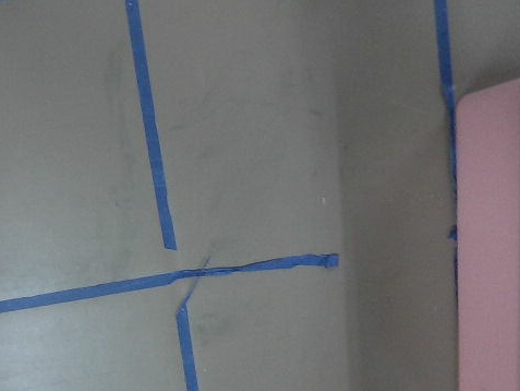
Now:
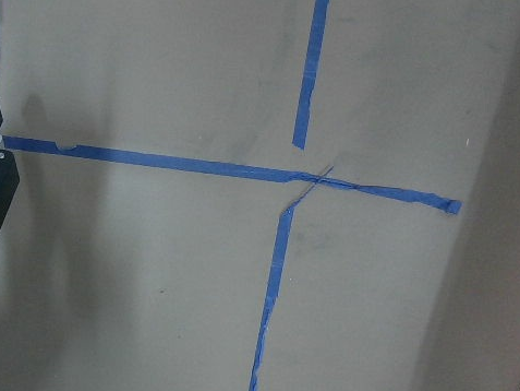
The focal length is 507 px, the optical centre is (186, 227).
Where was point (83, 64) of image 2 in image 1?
out of view
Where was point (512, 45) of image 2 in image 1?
[333, 105]
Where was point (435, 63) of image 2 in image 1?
[269, 141]
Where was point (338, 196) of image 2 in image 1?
[223, 282]
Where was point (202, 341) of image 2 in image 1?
out of view
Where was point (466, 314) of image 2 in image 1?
[379, 353]
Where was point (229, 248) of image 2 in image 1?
[138, 359]
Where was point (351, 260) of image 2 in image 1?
[256, 336]
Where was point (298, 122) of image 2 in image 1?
[163, 228]
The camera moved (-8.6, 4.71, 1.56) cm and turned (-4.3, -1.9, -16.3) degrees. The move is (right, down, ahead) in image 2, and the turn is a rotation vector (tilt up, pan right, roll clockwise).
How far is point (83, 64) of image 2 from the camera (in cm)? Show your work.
Same point in image 1: out of view, so can't triangulate
Depth by eye: about 38.4 cm
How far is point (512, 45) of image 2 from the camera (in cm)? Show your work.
Same point in image 1: (333, 105)
Lens distortion: small
Without the rotation = (333, 105) rotated by (4.3, 1.9, 16.3) degrees = (389, 113)
Shift in x = 389 - 512 = -123 px
Pixels from centre = 389 - 186 = 203 px
Depth = (focal length * move right - pixels from centre * move ahead) / shift = (507 * (-8.6) - 203 * 1.56) / (-123) = (-4360.2 - 316.68) / (-123) = -4676.88 / (-123) = 38.0 cm
